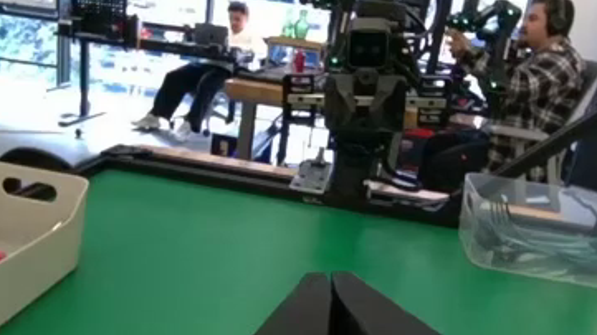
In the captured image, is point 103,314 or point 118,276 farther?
point 118,276

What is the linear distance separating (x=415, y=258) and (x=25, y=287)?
1.375 feet

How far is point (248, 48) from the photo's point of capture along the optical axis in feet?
13.367

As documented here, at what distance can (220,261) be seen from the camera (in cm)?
54.7

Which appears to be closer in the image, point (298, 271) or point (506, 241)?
point (298, 271)

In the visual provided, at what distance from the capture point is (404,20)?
640mm

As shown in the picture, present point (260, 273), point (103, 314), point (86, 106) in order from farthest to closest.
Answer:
point (86, 106) > point (260, 273) > point (103, 314)

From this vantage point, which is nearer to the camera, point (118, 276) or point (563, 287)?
point (118, 276)

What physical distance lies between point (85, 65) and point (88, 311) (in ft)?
13.429

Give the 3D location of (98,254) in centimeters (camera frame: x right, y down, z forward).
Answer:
(-20.1, 8.8, 52.4)

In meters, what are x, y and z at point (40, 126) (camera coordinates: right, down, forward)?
(-1.893, -0.301, 3.871)

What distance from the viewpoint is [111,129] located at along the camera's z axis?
12.914ft

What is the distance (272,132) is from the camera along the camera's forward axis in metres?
2.844

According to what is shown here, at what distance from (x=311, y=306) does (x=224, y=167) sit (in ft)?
2.529

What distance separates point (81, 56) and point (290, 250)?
4.012m

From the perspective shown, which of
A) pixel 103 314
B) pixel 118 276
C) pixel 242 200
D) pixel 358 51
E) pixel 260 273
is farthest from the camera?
pixel 242 200

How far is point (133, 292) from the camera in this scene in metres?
0.463

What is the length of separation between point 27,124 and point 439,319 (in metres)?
4.030

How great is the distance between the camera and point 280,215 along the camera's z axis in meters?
0.712

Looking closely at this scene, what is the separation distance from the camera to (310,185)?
80.0 cm

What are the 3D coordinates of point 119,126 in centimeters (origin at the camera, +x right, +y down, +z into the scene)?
(-135.6, -30.9, 403.8)

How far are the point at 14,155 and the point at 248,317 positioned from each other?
43.0cm

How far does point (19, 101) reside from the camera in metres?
4.200
